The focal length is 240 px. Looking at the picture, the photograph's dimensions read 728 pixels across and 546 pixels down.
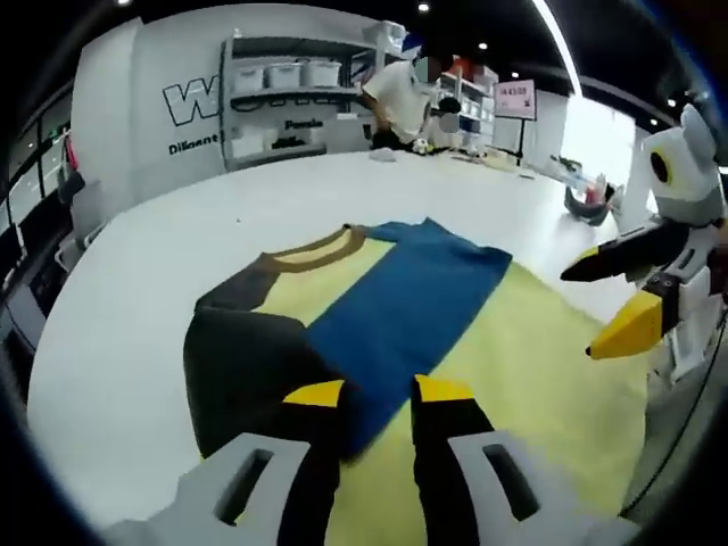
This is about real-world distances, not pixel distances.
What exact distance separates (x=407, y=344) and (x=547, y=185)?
1.282 metres

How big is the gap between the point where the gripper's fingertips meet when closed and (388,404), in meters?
0.037

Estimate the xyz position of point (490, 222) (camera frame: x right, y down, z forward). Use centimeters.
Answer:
(22.0, -9.3, 39.6)

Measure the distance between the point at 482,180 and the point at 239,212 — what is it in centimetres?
75.0

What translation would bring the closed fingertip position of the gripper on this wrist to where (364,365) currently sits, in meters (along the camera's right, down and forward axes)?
(-0.001, 0.014, 0.035)

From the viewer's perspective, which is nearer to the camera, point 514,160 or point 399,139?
point 399,139

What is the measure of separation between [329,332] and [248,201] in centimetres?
40.2

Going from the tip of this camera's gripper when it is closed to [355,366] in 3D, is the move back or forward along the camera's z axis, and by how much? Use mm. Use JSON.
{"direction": "forward", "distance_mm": 33}

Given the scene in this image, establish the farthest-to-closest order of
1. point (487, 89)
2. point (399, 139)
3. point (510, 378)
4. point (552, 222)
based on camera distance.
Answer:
point (487, 89) > point (399, 139) > point (552, 222) > point (510, 378)

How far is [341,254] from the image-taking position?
27.6cm

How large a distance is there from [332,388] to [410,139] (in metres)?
1.514

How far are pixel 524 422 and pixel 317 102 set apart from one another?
10.225ft

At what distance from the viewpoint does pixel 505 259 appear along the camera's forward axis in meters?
0.262

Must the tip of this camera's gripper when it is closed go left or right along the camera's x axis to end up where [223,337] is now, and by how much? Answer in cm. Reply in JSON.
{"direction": "left", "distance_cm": 7.3}

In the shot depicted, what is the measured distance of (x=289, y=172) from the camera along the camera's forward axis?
0.682 meters

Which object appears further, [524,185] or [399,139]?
[399,139]

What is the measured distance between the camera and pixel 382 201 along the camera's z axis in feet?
1.465

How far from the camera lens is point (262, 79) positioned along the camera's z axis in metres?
1.368

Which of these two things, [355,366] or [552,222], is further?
[552,222]

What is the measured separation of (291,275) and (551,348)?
10.32 inches

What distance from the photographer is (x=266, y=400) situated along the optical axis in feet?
0.311

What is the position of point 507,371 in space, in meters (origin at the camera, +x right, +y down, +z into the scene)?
(0.106, 0.075, 0.153)

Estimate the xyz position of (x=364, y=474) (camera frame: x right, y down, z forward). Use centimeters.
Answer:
(-0.3, 10.9, 9.7)

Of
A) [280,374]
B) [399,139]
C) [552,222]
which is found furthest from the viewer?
[399,139]

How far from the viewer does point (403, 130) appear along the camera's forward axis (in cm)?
129.6

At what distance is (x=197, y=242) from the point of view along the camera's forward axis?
30.5cm

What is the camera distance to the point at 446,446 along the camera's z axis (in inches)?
2.16
